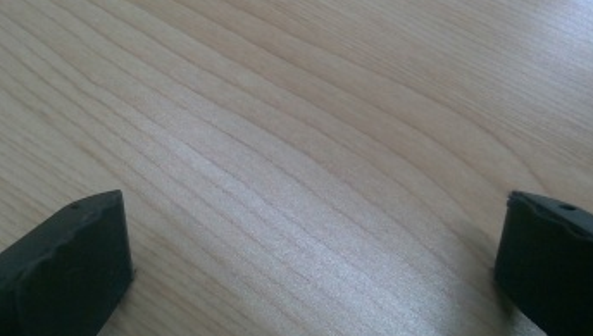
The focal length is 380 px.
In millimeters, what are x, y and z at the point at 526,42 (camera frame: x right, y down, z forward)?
(82, -45, 138)

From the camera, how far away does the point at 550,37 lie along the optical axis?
140 millimetres

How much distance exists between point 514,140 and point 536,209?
0.166 ft

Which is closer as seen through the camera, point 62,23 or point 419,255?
point 419,255

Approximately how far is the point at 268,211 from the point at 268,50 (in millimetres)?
60

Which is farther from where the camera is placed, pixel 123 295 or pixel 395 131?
pixel 395 131

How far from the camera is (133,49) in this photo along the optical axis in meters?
0.130

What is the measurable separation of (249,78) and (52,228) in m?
0.079

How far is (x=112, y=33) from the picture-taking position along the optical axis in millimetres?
133

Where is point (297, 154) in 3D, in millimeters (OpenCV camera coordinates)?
(0, -4, 113)

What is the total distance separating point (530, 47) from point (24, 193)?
17.1 cm

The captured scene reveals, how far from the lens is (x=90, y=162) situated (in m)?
0.108

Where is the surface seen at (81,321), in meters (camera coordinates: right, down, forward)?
(-0.038, 0.027, 0.064)

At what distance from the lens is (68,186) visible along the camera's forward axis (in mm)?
105

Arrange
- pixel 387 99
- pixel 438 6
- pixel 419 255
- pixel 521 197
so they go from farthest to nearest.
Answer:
pixel 438 6
pixel 387 99
pixel 419 255
pixel 521 197

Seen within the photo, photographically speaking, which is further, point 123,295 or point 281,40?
point 281,40

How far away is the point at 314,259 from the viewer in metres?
0.098

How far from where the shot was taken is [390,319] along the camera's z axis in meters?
0.092

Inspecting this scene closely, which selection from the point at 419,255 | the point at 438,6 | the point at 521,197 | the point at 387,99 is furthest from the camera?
the point at 438,6

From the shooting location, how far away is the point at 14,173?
0.106 metres

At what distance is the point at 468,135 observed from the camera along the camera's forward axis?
0.389 feet

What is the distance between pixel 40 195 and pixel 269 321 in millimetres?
74

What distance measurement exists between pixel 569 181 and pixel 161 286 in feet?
0.389
